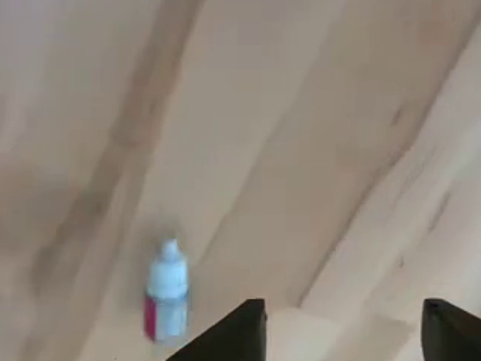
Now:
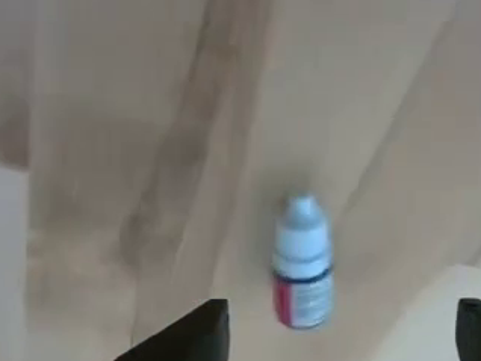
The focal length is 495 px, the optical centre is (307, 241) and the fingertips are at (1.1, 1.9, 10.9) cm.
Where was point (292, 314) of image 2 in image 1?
[156, 330]
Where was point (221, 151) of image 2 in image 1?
[118, 207]
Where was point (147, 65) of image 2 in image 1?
[76, 147]
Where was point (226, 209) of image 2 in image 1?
[115, 248]
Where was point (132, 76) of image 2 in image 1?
[64, 152]
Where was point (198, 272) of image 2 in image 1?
[88, 296]
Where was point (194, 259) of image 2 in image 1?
[86, 284]
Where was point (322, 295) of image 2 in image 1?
[180, 316]
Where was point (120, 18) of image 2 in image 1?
[64, 116]
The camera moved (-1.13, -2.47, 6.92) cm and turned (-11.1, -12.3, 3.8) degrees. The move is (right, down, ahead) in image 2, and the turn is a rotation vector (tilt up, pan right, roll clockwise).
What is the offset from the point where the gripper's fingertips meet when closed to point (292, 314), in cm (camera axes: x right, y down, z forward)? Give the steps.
Same point in image 1: (156, 330)
Lens distortion: small
Corrected for the turn = (156, 330) rotated by (11.1, 12.3, -3.8) degrees = (271, 237)
Disparity in y = 237 − 314 = -77 px
Pixels from centre = 237 − 241 = -4 px
Depth = (focal length × move down − pixels from centre × move ahead) / disparity = (495 × (-2.47) − (-4) × 6.92) / (-77) = (-1222.65 − (-27.68)) / (-77) = -1194.97 / (-77) = 15.5 cm
Right of the camera = (x − centre x) × depth / focal length = (292 − 307) × 15.5 / 495 = -0.5 cm
Down from the camera = (y − centre y) × depth / focal length = (314 − 241) × 15.5 / 495 = 2.3 cm
Offset = (right, down, depth) − fingertips = (-0.5, 2.3, 15.5) − (1.1, 1.9, 10.9) = (-1.6, 0.4, 4.6) cm
Between the fingers? no
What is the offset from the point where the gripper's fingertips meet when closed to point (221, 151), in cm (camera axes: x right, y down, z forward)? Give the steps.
Same point in image 1: (118, 207)
Lens distortion: small
Corrected for the turn = (118, 207) rotated by (11.1, 12.3, -3.8) degrees = (224, 122)
Disparity in y = 122 − 151 = -29 px
Pixels from centre = 122 − 241 = -119 px
Depth = (focal length × move down − pixels from centre × move ahead) / disparity = (495 × (-2.47) − (-119) × 6.92) / (-29) = (-1222.65 − (-823.48)) / (-29) = -399.17 / (-29) = 13.8 cm
Right of the camera = (x − centre x) × depth / focal length = (221 − 307) × 13.8 / 495 = -2.4 cm
Down from the camera = (y − centre y) × depth / focal length = (151 − 241) × 13.8 / 495 = -2.5 cm
Offset = (right, down, depth) − fingertips = (-2.4, -2.5, 13.8) − (1.1, 1.9, 10.9) = (-3.5, -4.4, 2.9) cm
Between the fingers? no
